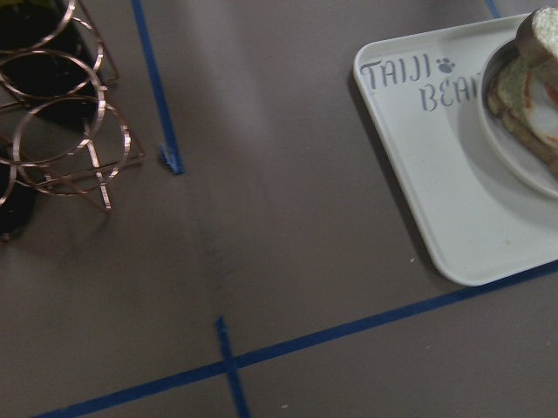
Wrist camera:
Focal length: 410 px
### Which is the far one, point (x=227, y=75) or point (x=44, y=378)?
point (x=227, y=75)

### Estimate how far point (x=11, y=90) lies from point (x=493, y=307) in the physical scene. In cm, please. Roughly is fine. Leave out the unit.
47

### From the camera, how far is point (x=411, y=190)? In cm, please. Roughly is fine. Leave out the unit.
40

